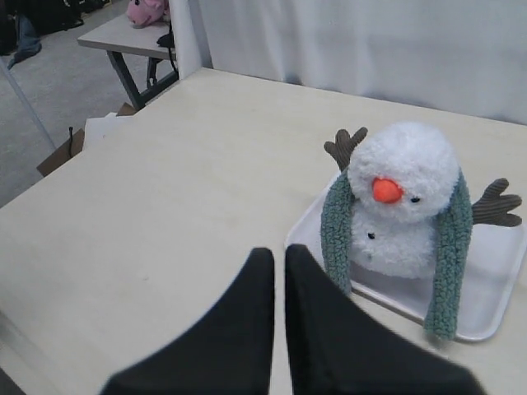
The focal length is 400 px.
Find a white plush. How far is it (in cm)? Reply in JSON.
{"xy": [410, 154], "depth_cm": 38.5}
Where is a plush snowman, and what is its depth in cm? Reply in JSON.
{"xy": [399, 218], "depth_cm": 40.3}
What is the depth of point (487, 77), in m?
0.662
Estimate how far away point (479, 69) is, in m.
0.660
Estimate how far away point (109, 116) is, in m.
1.621
